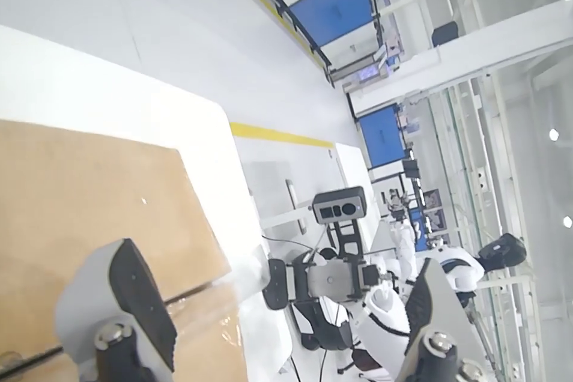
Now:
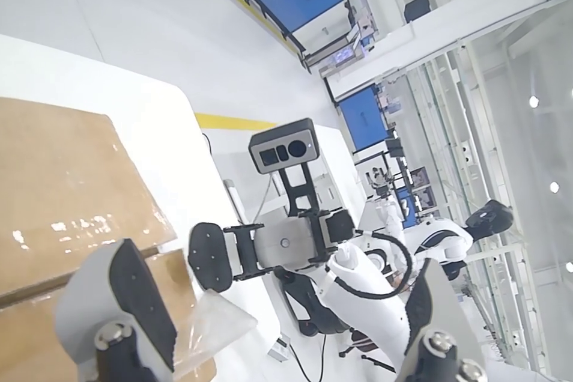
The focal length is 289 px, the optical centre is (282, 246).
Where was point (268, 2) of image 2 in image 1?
[300, 16]
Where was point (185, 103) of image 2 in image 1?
[224, 119]
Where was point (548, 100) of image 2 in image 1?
[568, 134]
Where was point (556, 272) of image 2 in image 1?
[562, 308]
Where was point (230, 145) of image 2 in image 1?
[251, 153]
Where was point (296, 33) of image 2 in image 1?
[324, 48]
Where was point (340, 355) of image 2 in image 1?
[339, 371]
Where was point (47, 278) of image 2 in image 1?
hidden
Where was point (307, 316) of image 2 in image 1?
[310, 330]
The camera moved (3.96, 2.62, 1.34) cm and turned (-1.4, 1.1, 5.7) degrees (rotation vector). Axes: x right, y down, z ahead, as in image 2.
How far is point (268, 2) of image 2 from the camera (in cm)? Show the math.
Match in image 1: (300, 16)
Lens distortion: too large to triangulate
Depth by eye: about 349.7 cm
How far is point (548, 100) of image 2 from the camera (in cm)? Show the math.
Match in image 1: (568, 134)
Lens distortion: too large to triangulate
Depth by eye: about 503.6 cm
